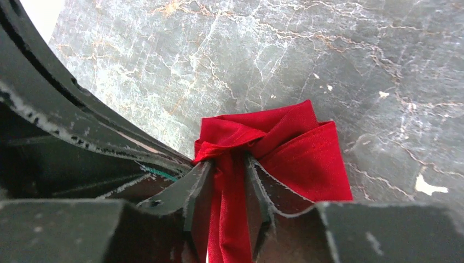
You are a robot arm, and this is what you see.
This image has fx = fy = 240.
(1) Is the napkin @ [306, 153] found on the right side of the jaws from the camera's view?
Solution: Yep.
